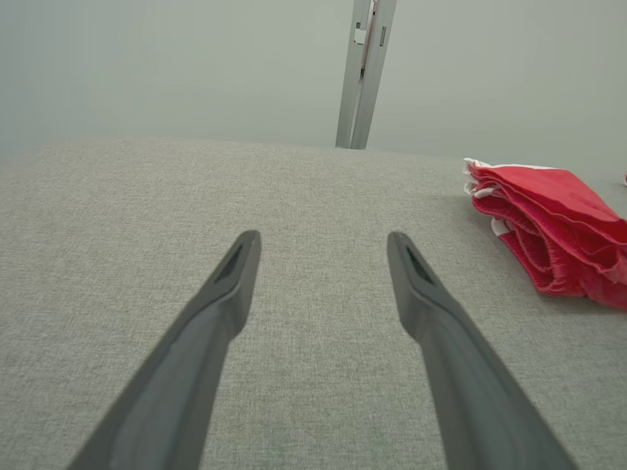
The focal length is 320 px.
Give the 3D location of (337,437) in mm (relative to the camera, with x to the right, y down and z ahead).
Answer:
(12, 104, 165)

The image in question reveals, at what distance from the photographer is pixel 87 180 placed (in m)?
0.320

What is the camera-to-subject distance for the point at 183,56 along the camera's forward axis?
628mm

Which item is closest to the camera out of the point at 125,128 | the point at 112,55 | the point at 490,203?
the point at 490,203

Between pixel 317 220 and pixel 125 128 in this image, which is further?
pixel 125 128

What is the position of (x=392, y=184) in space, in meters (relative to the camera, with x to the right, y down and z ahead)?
(0.090, -0.058, 0.361)

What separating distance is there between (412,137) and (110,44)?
682mm

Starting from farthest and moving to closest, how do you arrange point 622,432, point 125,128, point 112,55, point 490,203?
1. point 125,128
2. point 112,55
3. point 490,203
4. point 622,432

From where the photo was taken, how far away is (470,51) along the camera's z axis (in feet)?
2.126

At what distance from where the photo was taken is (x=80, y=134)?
713 mm

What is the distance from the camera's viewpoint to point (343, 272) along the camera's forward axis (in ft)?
0.798

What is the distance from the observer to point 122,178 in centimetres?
32.5

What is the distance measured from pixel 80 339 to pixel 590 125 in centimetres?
106.7

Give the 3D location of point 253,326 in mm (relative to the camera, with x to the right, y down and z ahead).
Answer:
(-38, 58, 204)

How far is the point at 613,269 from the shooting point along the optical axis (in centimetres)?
19.3

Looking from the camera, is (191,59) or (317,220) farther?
(191,59)

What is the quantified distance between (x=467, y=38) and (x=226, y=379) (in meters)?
0.760

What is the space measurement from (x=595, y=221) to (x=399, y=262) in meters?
0.180

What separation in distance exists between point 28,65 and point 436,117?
0.892 metres

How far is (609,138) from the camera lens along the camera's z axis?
78.6 cm

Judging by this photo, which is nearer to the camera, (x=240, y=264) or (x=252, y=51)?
(x=240, y=264)

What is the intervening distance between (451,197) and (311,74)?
1.525 ft

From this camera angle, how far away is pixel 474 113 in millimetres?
732
